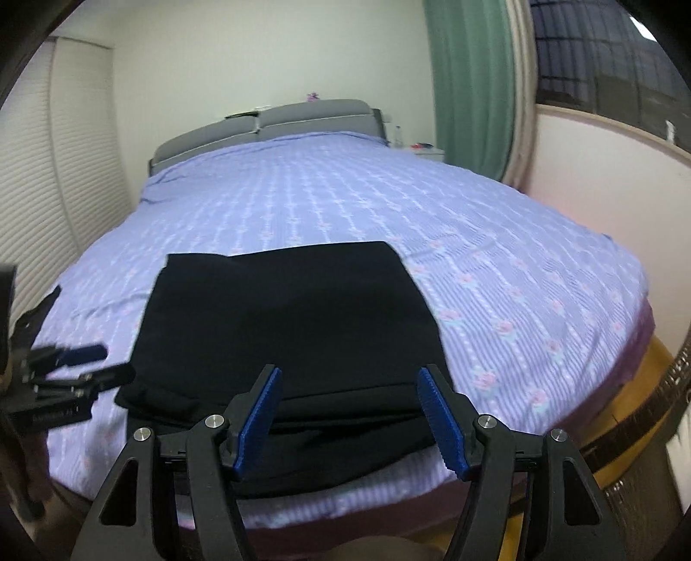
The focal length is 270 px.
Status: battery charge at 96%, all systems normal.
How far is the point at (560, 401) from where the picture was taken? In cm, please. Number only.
14.1
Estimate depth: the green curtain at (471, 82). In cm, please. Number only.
134.3
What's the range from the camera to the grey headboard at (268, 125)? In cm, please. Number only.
168.9
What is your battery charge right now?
It is 96%.
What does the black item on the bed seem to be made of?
It seems to be made of soft fabric.
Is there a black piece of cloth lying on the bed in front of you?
Yes, a black piece of cloth is lying on the bed.
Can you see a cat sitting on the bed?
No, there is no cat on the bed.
